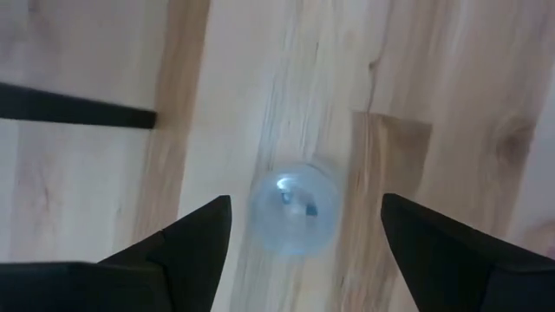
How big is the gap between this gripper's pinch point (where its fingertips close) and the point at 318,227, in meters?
0.051

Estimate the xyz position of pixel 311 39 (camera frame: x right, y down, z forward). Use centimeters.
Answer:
(1.7, -6.4, 15.0)

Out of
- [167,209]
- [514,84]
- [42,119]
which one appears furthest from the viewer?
[167,209]

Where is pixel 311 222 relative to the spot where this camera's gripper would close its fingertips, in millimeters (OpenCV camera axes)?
(7, 16, 47)

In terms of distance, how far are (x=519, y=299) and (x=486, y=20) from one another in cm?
13.4

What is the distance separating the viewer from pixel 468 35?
0.135 meters

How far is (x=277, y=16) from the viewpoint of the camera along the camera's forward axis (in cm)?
15.4

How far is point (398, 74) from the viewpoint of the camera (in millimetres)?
142

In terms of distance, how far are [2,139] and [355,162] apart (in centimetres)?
24.5

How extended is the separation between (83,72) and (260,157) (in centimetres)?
13.2

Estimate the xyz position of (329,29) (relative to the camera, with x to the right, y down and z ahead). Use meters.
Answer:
(0.026, -0.069, 0.148)

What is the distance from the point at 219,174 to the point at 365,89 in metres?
0.094

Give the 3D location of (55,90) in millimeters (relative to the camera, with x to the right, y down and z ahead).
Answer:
(-151, -46, 187)

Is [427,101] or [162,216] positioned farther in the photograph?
[162,216]

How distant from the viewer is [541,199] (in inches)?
5.20

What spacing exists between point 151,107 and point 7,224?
0.481ft

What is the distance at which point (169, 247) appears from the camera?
65 millimetres

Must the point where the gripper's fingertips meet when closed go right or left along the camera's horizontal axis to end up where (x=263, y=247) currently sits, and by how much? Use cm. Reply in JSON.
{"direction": "left", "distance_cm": 2.0}

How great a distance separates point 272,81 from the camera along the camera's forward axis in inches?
6.15

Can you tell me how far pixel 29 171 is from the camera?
0.196m

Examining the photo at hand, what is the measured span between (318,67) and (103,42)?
5.45 inches

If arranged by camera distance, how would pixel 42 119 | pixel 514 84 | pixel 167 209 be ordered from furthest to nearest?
pixel 167 209 → pixel 514 84 → pixel 42 119

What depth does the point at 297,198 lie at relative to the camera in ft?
0.515

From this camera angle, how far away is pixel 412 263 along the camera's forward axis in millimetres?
86

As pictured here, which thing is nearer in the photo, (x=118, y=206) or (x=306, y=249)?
(x=306, y=249)

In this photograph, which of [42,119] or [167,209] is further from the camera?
[167,209]

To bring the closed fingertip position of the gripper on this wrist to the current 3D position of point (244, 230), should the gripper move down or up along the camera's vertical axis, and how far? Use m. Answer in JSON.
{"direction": "down", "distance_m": 0.023}
